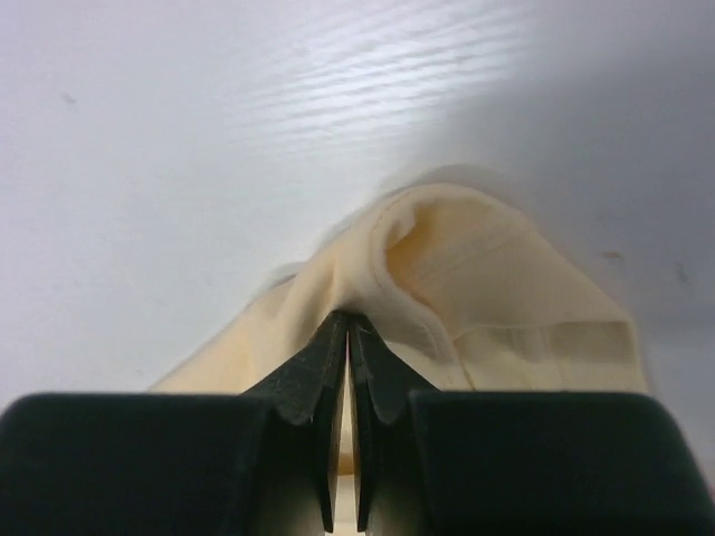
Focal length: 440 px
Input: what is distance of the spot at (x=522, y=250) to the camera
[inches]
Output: 4.7 inches
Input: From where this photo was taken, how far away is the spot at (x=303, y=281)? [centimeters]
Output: 14.5 centimeters
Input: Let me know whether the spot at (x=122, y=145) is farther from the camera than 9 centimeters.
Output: Yes
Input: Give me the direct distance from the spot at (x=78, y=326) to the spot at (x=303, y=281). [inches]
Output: 5.6 inches
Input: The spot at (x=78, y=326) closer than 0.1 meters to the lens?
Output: No
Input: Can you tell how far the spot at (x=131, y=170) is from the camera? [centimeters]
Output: 15.5 centimeters
